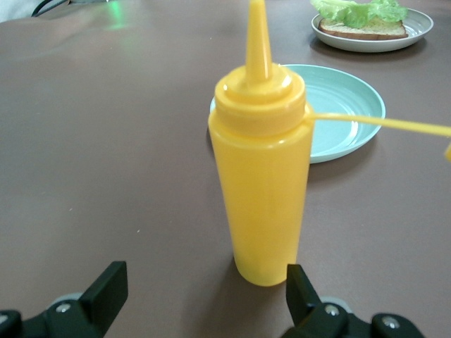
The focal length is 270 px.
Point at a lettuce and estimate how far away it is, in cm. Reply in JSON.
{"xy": [354, 14], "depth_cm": 48.7}
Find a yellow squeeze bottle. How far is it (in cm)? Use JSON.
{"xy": [261, 127], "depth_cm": 10.2}
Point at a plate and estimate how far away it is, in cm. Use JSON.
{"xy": [418, 24], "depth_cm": 47.5}
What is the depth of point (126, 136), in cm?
35.2
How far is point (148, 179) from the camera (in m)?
0.291
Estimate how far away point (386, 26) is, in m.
0.469
